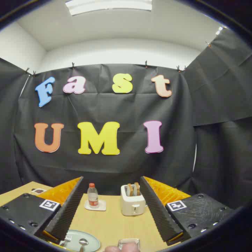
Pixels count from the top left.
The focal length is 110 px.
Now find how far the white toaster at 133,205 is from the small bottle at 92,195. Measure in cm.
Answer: Approximately 22.4 centimetres.
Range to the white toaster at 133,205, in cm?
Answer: The camera is 40.9 centimetres from the white toaster at 133,205.
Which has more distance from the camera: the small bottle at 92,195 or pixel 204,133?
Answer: The more distant is pixel 204,133.
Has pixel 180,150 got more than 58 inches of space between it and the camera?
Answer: nope
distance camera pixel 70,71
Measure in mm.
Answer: 1002 millimetres or so.
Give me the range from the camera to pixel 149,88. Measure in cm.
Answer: The depth is 99.3 centimetres.
